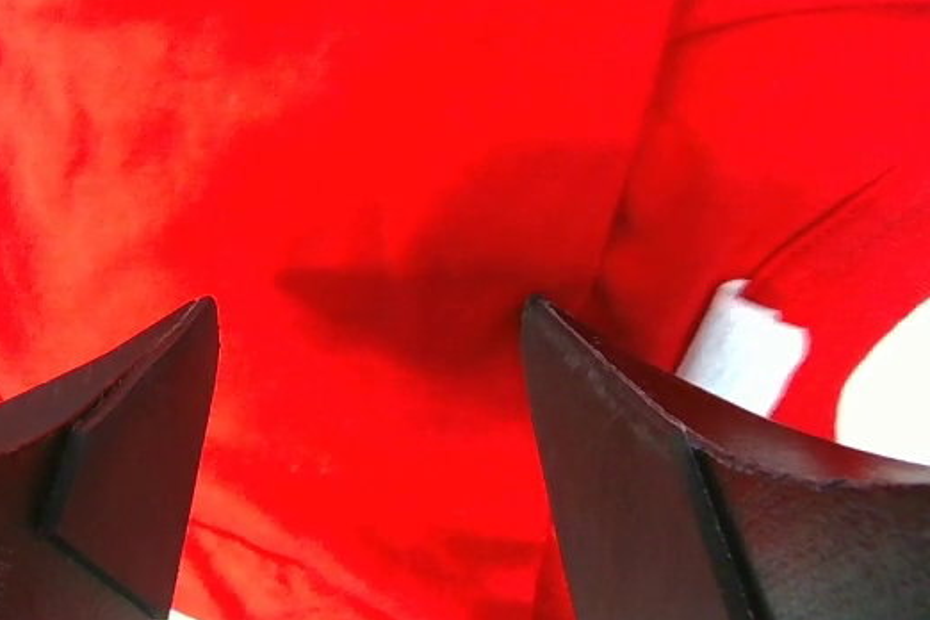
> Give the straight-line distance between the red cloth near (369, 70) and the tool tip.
0.051 metres
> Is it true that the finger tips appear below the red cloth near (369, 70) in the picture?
yes
